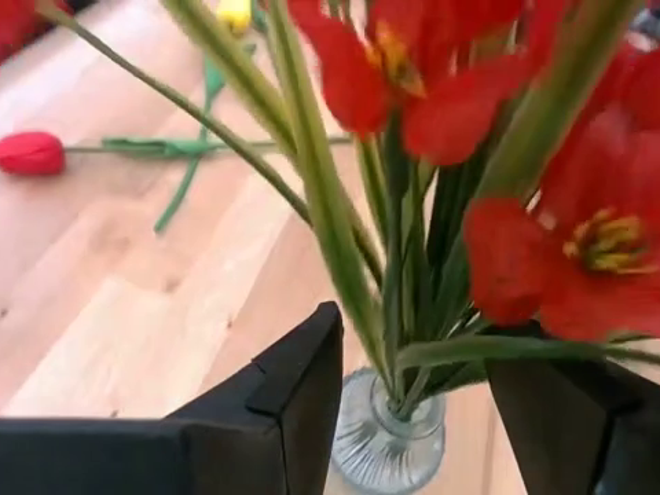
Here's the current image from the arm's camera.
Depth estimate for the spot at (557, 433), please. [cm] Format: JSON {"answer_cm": 6.7}
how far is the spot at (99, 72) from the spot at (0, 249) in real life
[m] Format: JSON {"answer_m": 0.209}
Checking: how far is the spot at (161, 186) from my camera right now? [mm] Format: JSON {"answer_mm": 376}
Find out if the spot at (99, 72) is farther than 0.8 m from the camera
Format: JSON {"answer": false}
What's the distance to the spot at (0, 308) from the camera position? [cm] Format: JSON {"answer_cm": 29.9}
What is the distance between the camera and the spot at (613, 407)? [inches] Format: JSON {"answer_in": 2.2}
